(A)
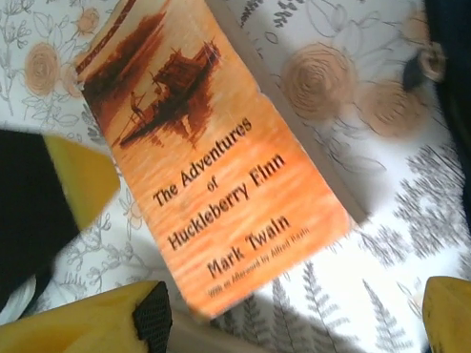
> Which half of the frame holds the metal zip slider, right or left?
Right
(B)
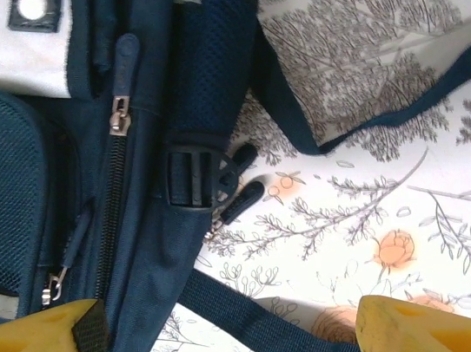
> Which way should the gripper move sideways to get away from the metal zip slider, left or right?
Right
